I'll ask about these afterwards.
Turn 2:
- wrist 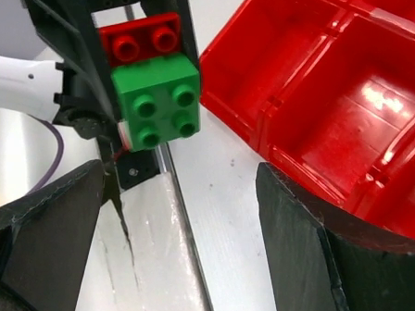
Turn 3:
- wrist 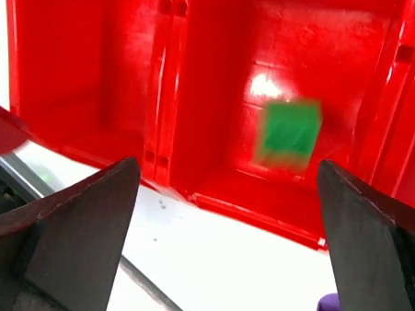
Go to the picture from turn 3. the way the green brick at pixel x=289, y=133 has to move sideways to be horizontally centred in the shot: left.
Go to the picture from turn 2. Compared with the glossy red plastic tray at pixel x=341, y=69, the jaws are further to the left in the image.
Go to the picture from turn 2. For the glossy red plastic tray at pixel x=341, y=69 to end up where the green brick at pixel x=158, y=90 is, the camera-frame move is 17.7 centimeters left, 4.5 centimeters down and 25.4 centimeters back.
